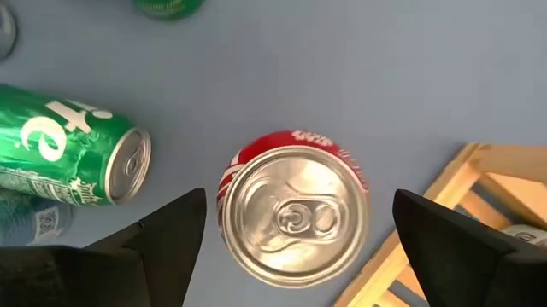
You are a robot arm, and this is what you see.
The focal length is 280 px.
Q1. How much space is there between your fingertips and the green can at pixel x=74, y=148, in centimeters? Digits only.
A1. 13.0

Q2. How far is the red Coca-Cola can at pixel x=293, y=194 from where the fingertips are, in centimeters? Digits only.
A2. 0.8

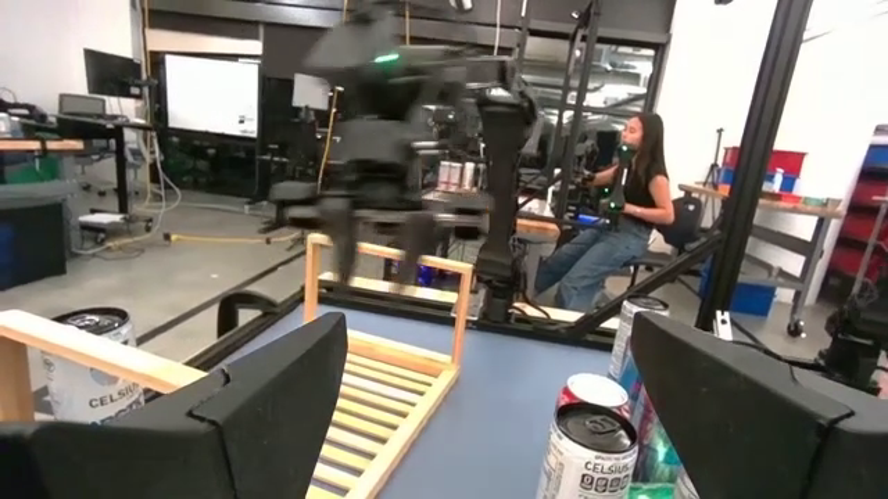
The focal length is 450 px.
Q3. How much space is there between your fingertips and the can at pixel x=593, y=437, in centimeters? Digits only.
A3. 21.7

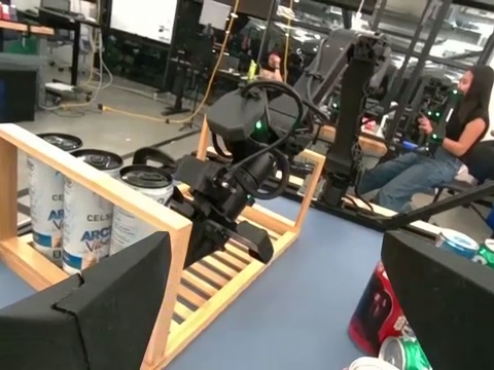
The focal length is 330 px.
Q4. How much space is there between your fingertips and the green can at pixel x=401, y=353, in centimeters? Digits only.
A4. 33.8

